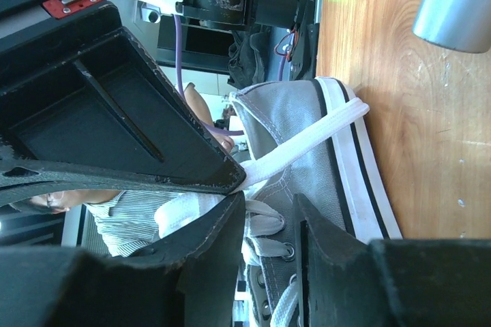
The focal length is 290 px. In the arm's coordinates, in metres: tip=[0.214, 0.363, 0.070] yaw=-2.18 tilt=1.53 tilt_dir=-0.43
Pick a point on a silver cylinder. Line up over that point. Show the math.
Silver cylinder: pixel (459, 24)
Where the gripper would land: (268, 197)
Gap right in the image ≈ 0.096 m
Gap up in the image ≈ 0.018 m
Image right, in the arm's axes = (cos(yaw), sin(yaw)) = (cos(-2.18), sin(-2.18)) = (-0.572, -0.820)
Image up, in the arm's axes = (-sin(yaw), cos(yaw)) = (0.820, -0.572)
Move = gap right · image right + gap up · image up = 0.096 · (-0.572, -0.820) + 0.018 · (0.820, -0.572) = (-0.040, -0.089) m
Target = tip + move = (0.214, 0.363) + (-0.040, -0.089) = (0.174, 0.274) m
Distance to move = √((-0.040)² + (-0.089)²) = 0.098 m
Lined up already (within 0.02 m)? 0.098 ≥ 0.02, so no
